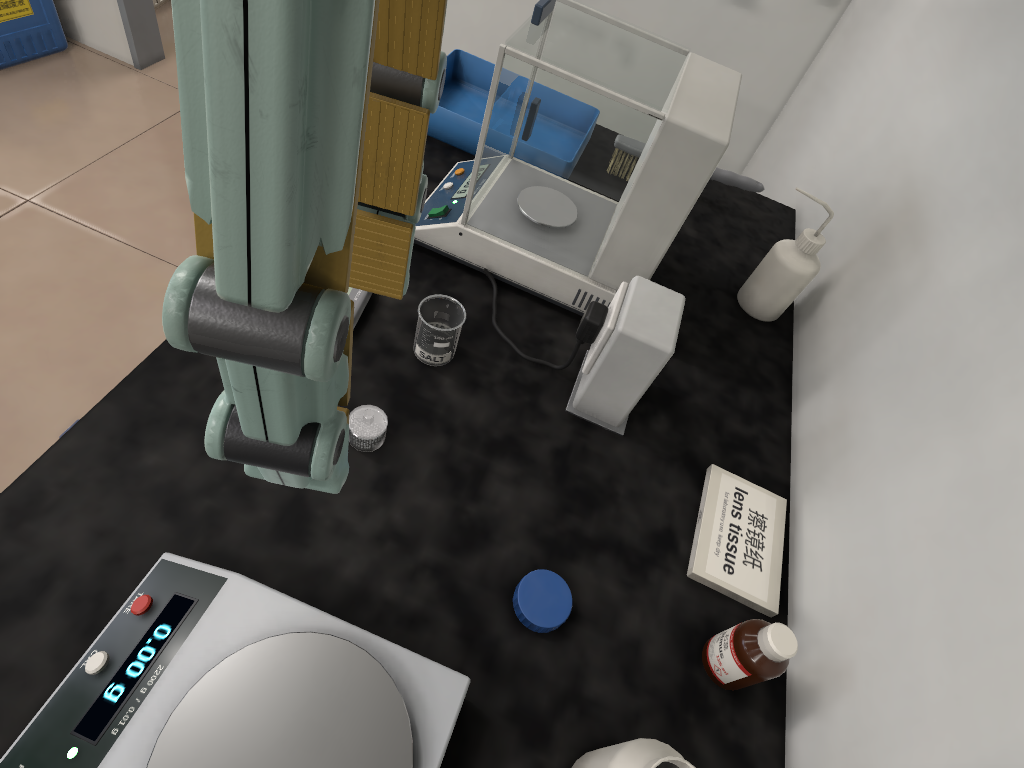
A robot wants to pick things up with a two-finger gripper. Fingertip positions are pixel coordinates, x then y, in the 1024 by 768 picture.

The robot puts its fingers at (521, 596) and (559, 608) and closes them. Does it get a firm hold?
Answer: No

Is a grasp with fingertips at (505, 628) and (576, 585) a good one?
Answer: Yes

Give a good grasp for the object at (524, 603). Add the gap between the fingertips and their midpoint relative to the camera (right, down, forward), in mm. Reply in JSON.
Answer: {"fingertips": [[513, 572], [568, 633]], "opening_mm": 76, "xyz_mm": [28, 213, 562]}

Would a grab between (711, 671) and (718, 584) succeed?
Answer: No

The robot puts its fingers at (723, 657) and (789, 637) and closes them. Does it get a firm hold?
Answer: Yes

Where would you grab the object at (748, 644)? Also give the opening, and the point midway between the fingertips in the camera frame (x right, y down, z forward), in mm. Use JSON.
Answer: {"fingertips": [[737, 616], [785, 681]], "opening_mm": 62, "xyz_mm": [225, 239, 520]}

